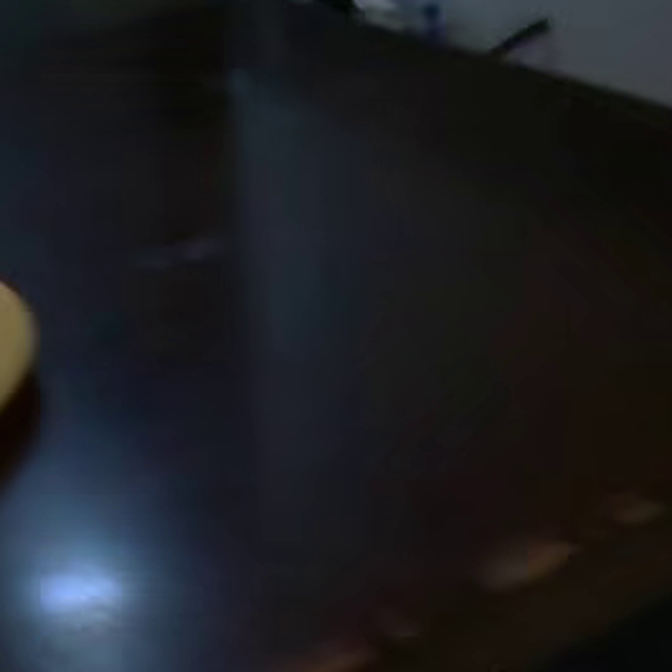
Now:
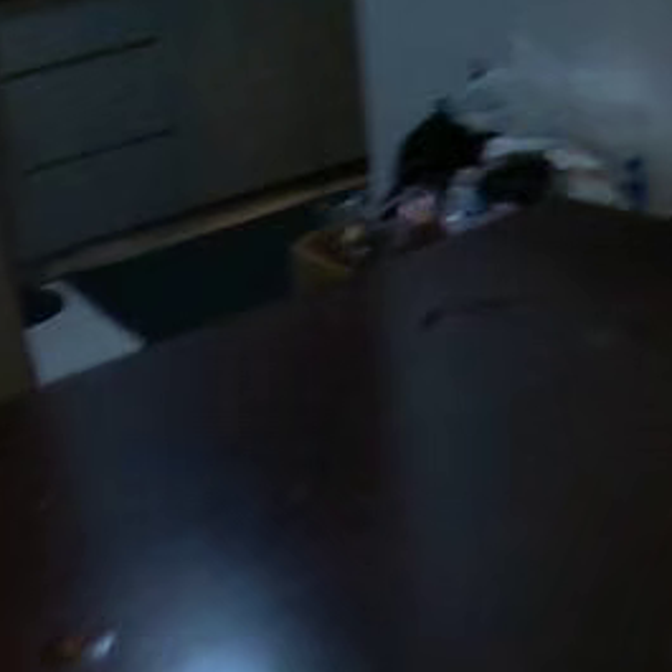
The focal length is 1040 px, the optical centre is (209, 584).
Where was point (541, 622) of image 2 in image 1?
[54, 220]
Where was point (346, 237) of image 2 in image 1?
hidden
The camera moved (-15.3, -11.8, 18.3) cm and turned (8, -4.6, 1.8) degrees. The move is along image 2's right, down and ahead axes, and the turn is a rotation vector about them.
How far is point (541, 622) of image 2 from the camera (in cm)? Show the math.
In image 1: (54, 220)
Lens distortion: small
Corrected for the turn = (54, 220) rotated by (-8, 4.6, -1.8) degrees = (134, 382)
Shift in x = 134 − 541 = -407 px
Pixels from centre = 134 − 209 = -75 px
Depth = (focal length × move right − pixels from centre × move ahead) ÷ shift = (1040 × (-15.3) − (-75) × 18.3) ÷ (-407) = (-15912 − (-1372.5)) ÷ (-407) = -14539.5 ÷ (-407) = 35.7 cm
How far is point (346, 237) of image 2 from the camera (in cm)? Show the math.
In image 1: hidden, so can't triangulate
Depth ≈ 161.4 cm
